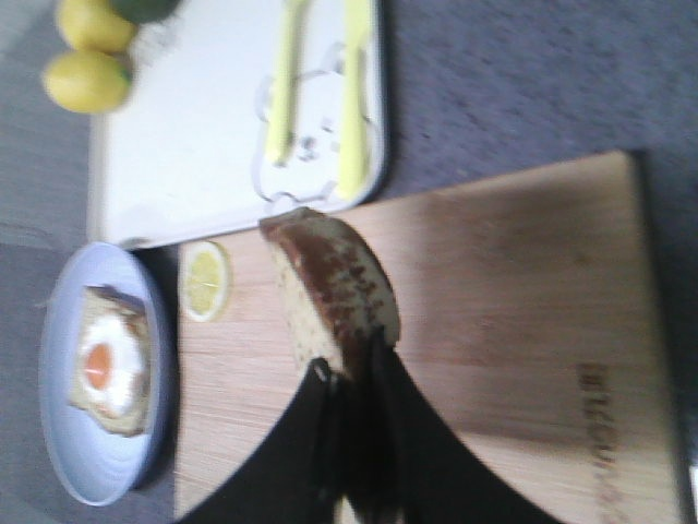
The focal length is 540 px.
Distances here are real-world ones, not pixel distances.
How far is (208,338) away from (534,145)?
25.5cm

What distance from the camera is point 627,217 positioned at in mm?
214

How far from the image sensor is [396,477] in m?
0.072

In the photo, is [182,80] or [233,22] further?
[182,80]

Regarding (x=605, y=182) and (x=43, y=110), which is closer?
(x=605, y=182)

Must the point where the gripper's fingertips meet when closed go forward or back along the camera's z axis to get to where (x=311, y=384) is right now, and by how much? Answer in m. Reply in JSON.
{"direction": "back", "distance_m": 0.018}

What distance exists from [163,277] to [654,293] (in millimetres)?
378

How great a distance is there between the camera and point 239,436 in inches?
13.88

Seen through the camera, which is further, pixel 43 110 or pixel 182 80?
pixel 43 110

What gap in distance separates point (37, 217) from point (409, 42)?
1.812 ft

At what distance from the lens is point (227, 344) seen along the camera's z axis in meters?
0.372

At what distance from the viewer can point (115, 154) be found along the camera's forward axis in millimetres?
549

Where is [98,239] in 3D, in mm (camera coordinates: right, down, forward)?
(-246, -10, 539)

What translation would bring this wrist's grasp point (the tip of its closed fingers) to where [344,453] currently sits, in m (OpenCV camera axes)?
(-0.003, 0.000, -0.032)

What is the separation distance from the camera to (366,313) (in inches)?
4.39

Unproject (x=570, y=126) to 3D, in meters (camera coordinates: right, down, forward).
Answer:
(0.105, -0.057, 0.251)

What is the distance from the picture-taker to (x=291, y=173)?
1.226 ft

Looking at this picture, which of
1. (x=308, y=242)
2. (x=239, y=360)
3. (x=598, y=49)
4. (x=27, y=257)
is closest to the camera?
(x=308, y=242)

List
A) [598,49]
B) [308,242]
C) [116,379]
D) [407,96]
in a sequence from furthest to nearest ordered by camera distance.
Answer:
[116,379] → [407,96] → [598,49] → [308,242]

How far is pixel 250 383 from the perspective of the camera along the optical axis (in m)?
0.352

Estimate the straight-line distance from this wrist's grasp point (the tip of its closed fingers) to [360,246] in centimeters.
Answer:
3.3

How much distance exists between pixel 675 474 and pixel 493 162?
0.155m

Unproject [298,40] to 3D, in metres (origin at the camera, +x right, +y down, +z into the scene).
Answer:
(-0.033, -0.147, 0.381)

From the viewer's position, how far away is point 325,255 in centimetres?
11.5

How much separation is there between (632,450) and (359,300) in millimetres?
154

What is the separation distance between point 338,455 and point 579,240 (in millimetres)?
180

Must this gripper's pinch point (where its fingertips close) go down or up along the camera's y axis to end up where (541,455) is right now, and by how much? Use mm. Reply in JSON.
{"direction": "down", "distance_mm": 54}
